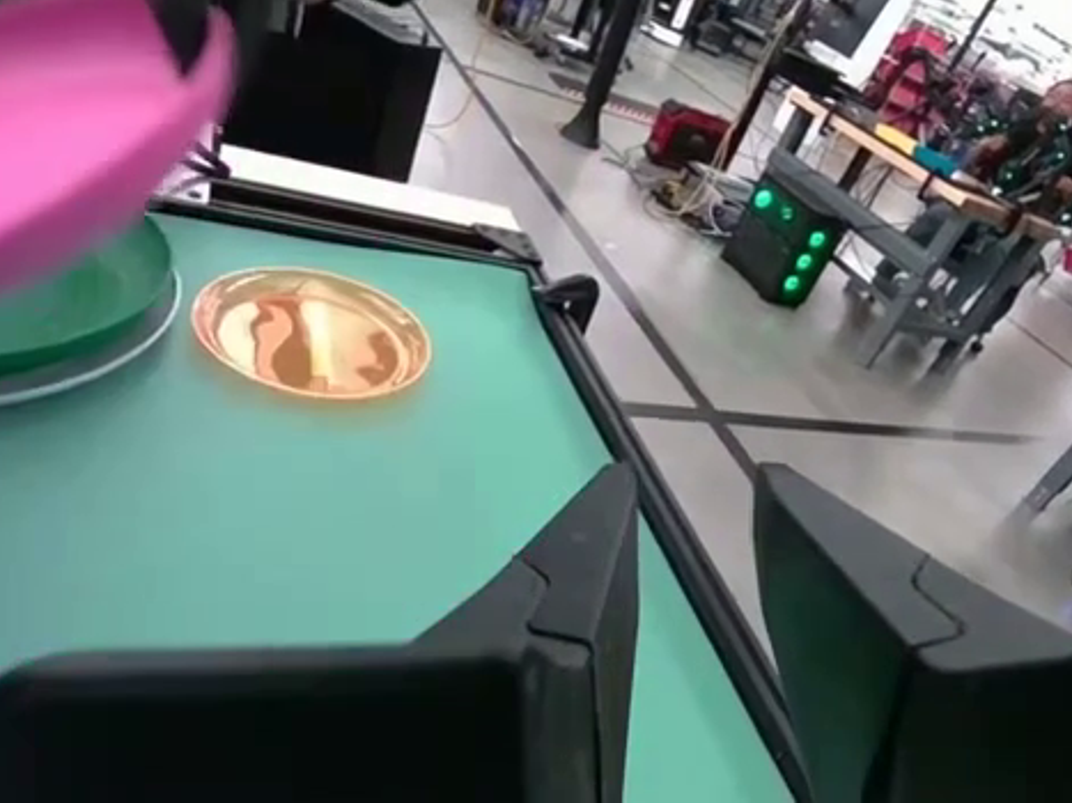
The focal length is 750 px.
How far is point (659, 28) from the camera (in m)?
5.594
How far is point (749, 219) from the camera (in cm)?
386.3
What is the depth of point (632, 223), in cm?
389.5
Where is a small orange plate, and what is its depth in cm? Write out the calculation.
Position in the image: (313, 333)
Edges: (193, 323), (428, 345)
Apparent span = sqrt((428 - 193)**2 + (345 - 323)**2) = 236 px
True span ~ 15.9 cm
Depth = focal length * true span / apparent span = 750 * 15.9 / 236 = 50.5 cm
